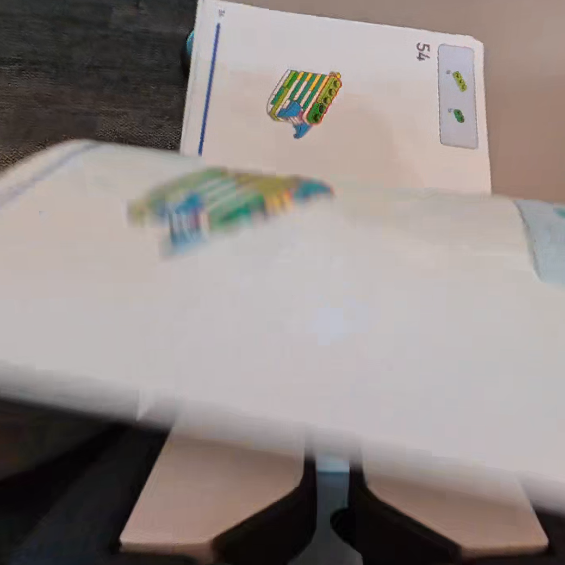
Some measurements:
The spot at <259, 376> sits 2.6 in from the camera.
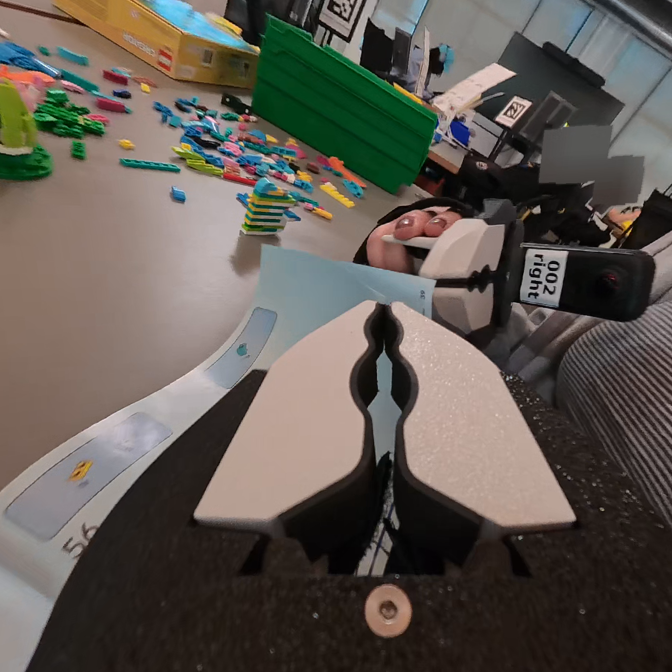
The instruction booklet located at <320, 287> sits 7.5 in from the camera.
